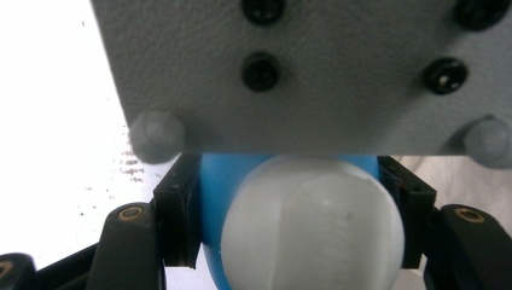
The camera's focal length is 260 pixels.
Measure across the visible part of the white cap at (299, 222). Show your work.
Real span: about 4.1 cm
Endpoints: (224, 222), (401, 222)
Apparent span = 401 - 224 = 177 px
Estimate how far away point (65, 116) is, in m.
0.327
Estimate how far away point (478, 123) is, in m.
0.050
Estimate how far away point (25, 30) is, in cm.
32.8
